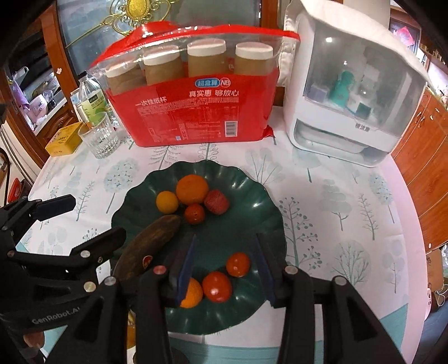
| more distant: the small yellow-orange fruit at 167,202 or the orange | the small yellow-orange fruit |
| the red tomato grasp width | 2.8 cm |
| the strawberry-like red fruit at 216,206 width across | 3.3 cm |
| more distant: the brown banana or the dark green wavy plate | the dark green wavy plate |
